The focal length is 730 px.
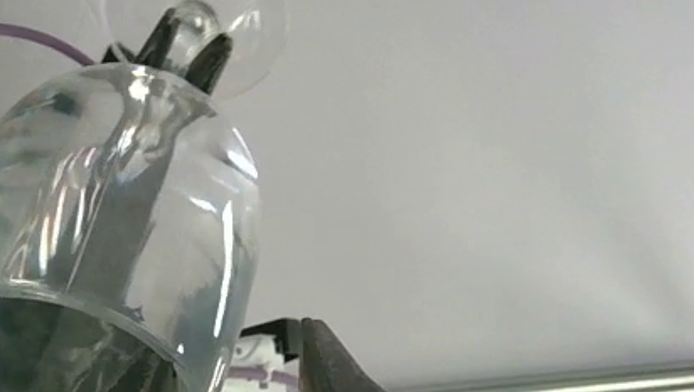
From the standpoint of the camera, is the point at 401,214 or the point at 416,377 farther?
the point at 416,377

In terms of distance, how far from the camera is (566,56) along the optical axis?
30.13 inches

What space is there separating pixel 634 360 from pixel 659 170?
0.777 feet

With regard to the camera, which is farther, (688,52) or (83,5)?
(688,52)

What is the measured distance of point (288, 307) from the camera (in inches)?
32.03

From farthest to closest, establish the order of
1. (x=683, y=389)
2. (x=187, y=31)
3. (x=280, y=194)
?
(x=683, y=389) > (x=280, y=194) > (x=187, y=31)

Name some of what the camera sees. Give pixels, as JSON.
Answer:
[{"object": "clear wine glass", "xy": [90, 243]}]

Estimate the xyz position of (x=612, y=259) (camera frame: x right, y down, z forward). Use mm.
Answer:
(293, 73, 851)

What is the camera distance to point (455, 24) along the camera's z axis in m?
0.737

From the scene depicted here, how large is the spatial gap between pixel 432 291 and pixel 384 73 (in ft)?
0.831

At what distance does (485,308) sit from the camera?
849 millimetres

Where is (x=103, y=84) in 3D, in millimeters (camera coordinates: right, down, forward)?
(-51, -23, 149)

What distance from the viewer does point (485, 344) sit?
864mm

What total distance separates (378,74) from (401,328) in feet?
0.959

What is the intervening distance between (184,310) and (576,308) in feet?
2.634

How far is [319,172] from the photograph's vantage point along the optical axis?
765 mm

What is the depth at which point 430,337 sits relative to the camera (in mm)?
852

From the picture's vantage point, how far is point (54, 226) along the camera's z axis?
119 mm
